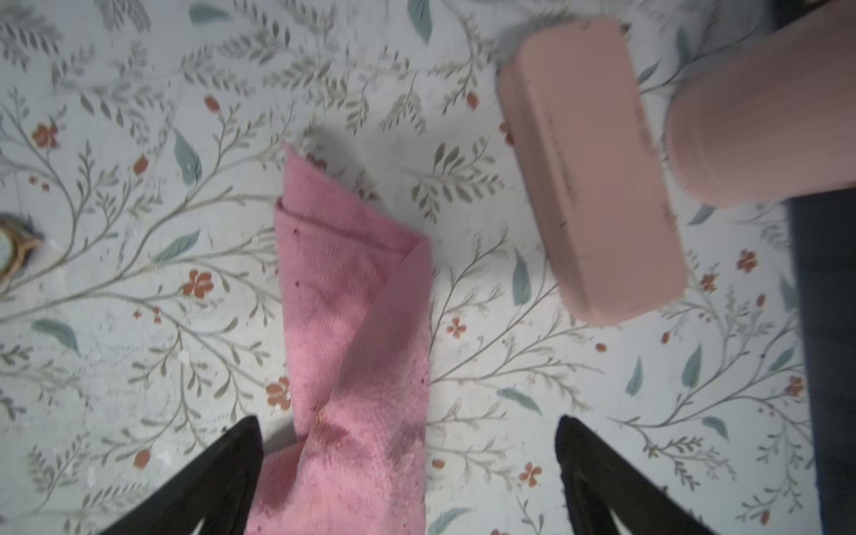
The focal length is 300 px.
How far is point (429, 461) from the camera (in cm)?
18.6
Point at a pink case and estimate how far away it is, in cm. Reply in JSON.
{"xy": [569, 93], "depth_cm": 17.0}
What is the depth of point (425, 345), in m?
0.179
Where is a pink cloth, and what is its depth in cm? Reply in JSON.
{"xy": [346, 483], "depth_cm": 14.4}
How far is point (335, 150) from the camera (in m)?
0.182
